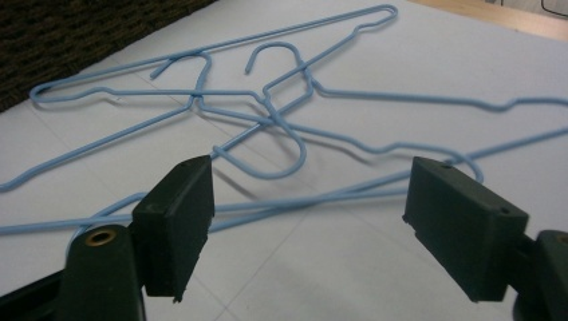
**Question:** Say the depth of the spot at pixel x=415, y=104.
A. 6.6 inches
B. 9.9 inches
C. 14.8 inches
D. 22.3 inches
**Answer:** B.

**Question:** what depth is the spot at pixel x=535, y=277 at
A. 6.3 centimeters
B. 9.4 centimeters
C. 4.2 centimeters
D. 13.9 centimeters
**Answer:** A.

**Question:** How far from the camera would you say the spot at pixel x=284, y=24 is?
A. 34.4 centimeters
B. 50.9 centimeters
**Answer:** A.

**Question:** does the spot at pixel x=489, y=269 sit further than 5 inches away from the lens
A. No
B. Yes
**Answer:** A.

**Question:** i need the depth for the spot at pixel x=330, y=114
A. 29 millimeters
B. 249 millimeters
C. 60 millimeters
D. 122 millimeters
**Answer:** B.

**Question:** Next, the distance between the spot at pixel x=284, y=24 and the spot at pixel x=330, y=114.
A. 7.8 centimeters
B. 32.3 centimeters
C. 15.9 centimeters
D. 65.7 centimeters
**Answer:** C.

